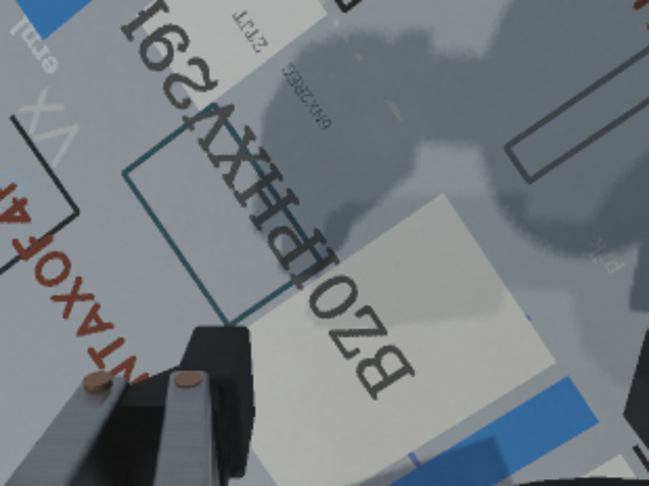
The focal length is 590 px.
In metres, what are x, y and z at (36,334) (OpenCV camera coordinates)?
(-0.081, 0.026, 0.165)

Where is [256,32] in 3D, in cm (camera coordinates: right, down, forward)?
(-1.7, -5.3, 15.9)

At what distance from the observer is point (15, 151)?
0.544 ft

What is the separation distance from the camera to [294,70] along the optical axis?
0.158 m

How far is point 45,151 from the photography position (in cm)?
16.5

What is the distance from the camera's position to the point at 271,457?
0.157m

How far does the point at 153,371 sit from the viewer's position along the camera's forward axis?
6.35 inches

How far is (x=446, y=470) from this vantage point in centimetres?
15.2

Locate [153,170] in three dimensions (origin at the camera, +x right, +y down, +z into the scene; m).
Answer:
(-0.046, -0.019, 0.162)

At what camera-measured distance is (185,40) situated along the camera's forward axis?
161 mm

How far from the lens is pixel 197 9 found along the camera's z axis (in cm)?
16.1

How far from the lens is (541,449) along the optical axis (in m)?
0.150
